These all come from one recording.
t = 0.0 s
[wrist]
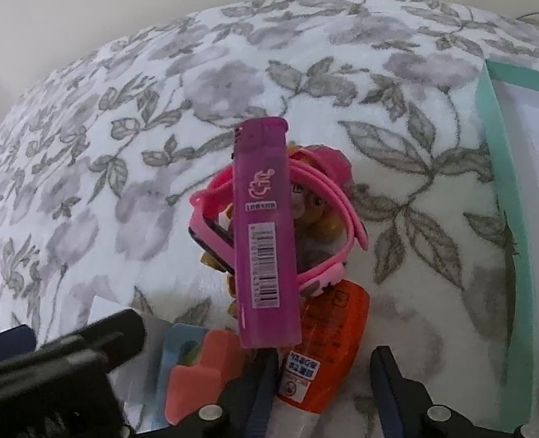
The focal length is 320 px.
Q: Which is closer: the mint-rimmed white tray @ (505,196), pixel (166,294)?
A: the mint-rimmed white tray @ (505,196)
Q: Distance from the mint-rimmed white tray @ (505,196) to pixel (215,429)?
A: 5.8 inches
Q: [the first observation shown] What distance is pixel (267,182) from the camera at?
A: 4.1 inches
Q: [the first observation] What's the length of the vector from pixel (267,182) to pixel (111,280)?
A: 5.0 inches
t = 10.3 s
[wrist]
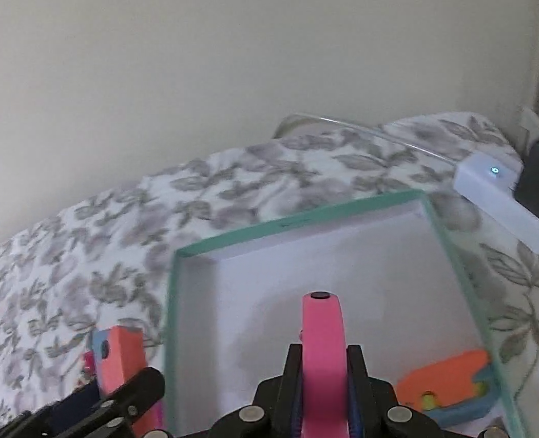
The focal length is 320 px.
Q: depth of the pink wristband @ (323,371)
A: 3.6 inches
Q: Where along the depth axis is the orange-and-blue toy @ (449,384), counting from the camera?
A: 6.0 inches
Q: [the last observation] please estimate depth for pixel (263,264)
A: 11.0 inches
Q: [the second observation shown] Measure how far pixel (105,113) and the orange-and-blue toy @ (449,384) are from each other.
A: 20.2 inches
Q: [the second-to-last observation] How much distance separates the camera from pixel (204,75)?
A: 10.0 inches
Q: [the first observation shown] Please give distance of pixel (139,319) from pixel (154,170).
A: 4.7 inches
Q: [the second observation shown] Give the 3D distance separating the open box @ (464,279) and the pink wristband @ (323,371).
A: 6.1 inches
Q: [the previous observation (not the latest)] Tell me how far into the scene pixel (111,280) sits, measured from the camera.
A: 6.9 inches
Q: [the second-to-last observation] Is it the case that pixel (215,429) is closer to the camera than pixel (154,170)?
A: yes
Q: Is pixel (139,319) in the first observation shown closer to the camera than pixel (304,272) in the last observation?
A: yes
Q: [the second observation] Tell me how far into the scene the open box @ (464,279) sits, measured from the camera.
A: 7.5 inches
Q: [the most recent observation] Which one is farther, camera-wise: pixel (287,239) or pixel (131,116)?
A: pixel (131,116)
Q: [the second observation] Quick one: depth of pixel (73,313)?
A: 12.8 inches
